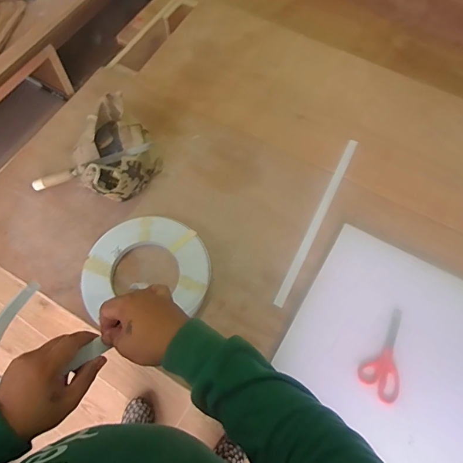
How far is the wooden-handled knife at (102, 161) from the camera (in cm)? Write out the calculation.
Edges: (31, 187), (151, 146)
Actual span across the view ≈ 29.7 cm
Span in pixels = √((151 - 31)² + (187 - 146)²) = 127 px
Focal length ≈ 410 px
Distance = focal length × actual span / span in pixels = 410 × 29.7 / 127 = 95.9 cm
